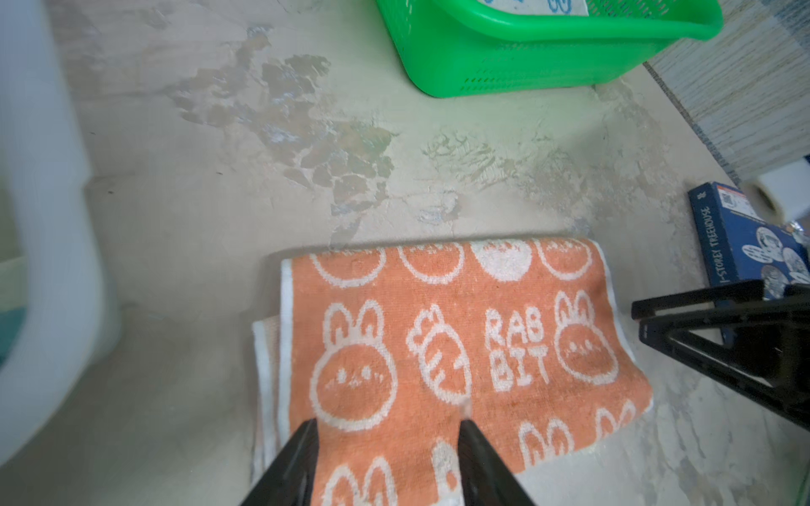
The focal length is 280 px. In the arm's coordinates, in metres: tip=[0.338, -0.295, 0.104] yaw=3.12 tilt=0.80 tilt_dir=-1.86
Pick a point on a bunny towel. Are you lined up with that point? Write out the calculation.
Bunny towel: pixel (417, 331)
Going straight down, the gripper lands at: (350, 377)
Error right in the picture ~ 0.044 m
Error up in the picture ~ 0.025 m
Picture right, in the arm's axes = (cos(yaw), sin(yaw)) = (cos(3.12), sin(3.12)) = (-1.000, 0.022)
Picture up, in the arm's axes = (-sin(yaw), cos(yaw)) = (-0.022, -1.000)
Move = error right * picture right + error up * picture up = 0.044 * (-1.000, 0.022) + 0.025 * (-0.022, -1.000) = (-0.045, -0.024) m
Goal = tip + move = (0.338, -0.295) + (-0.045, -0.024) = (0.293, -0.319) m
Distance to move = sqrt((-0.045)**2 + (-0.024)**2) = 0.051 m
Lined up (within 0.02 m)? 0.051 >= 0.02, so no
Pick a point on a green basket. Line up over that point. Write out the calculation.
Green basket: pixel (471, 49)
Going straight down, the gripper lands at: (350, 377)
Error right in the picture ~ 0.077 m
Error up in the picture ~ 0.215 m
Picture right, in the arm's axes = (cos(yaw), sin(yaw)) = (cos(3.12), sin(3.12)) = (-1.000, 0.022)
Picture up, in the arm's axes = (-sin(yaw), cos(yaw)) = (-0.022, -1.000)
Move = error right * picture right + error up * picture up = 0.077 * (-1.000, 0.022) + 0.215 * (-0.022, -1.000) = (-0.082, -0.213) m
Goal = tip + move = (0.338, -0.295) + (-0.082, -0.213) = (0.256, -0.508) m
Distance to move = sqrt((-0.082)**2 + (-0.213)**2) = 0.228 m
Already lined up (within 0.02 m)? 0.228 >= 0.02, so no
